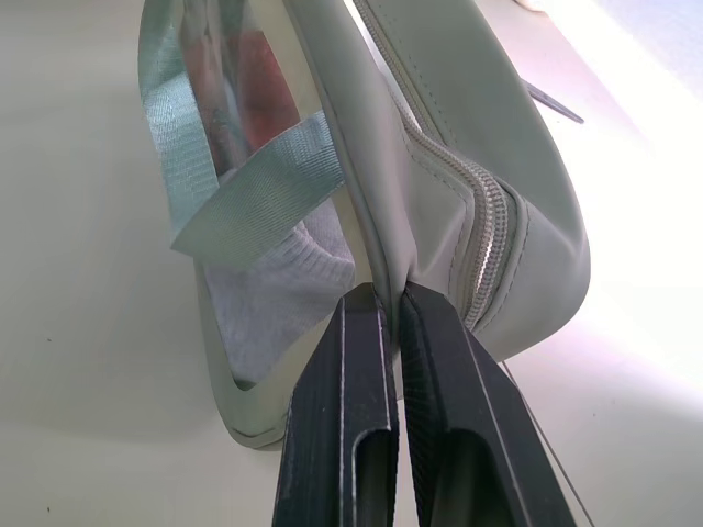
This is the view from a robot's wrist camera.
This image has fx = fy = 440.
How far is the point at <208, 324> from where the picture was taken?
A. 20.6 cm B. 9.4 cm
A
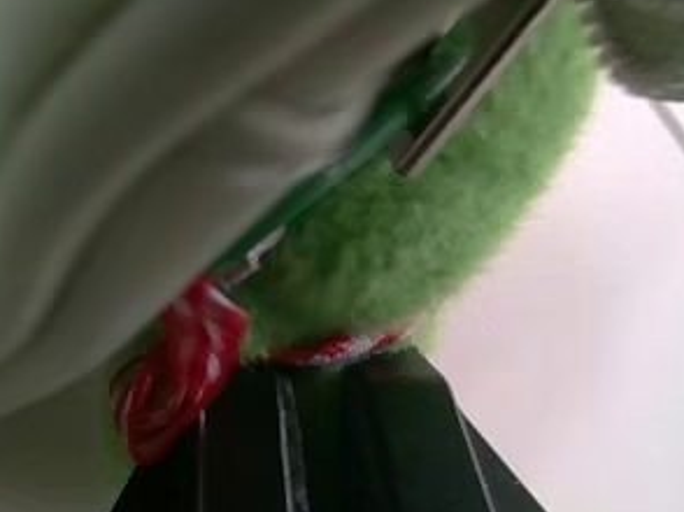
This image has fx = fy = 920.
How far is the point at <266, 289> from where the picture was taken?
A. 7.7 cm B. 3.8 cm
A
